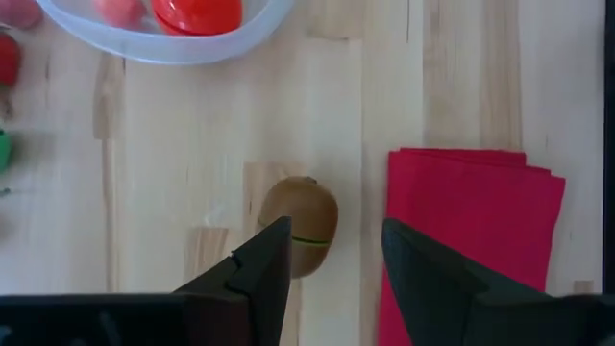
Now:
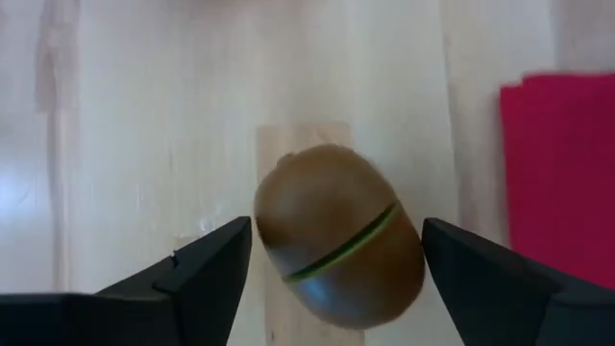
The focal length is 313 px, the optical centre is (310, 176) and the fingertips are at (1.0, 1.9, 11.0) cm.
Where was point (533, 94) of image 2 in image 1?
[405, 160]
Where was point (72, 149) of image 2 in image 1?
[119, 166]
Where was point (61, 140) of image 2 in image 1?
[111, 159]
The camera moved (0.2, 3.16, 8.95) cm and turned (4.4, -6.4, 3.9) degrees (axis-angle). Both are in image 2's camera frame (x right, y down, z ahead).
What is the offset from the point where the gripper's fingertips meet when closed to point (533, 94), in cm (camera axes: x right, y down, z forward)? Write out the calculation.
In image 1: (405, 160)
Lens distortion: small
Without the rotation = (405, 160) rotated by (-4.4, 6.4, -3.9) degrees = (444, 176)
Parallax in x = 444 - 533 = -89 px
Pixels from centre = 444 - 310 = 134 px
Depth = (focal length * move right - pixels from centre * move ahead) / parallax = (313 * 0.2 - 134 * 8.95) / (-89) = (62.6 - 1199.3) / (-89) = -1136.7 / (-89) = 12.8 cm
Right of the camera ~ 9.3 cm
Down from the camera ~ -3.4 cm
Offset = (right, down, depth) - fingertips = (9.3, -3.4, 12.8) - (1.0, 1.9, 11.0) = (8.3, -5.3, 1.8) cm
Between the fingers? no
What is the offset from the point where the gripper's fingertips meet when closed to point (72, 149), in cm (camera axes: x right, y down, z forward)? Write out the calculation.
In image 1: (119, 166)
Lens distortion: small
Without the rotation = (119, 166) rotated by (-4.4, 6.4, -3.9) degrees = (164, 201)
Parallax in x = 164 - 72 = 92 px
Pixels from centre = 164 - 310 = -146 px
Depth = (focal length * move right - pixels from centre * move ahead) / parallax = (313 * 0.2 - (-146) * 8.95) / 92 = (62.6 - (-1306.7)) / 92 = 1369.3 / 92 = 14.9 cm
Right of the camera ~ -11.5 cm
Down from the camera ~ -1.3 cm
Offset = (right, down, depth) - fingertips = (-11.5, -1.3, 14.9) - (1.0, 1.9, 11.0) = (-12.5, -3.2, 3.9) cm
Between the fingers? no
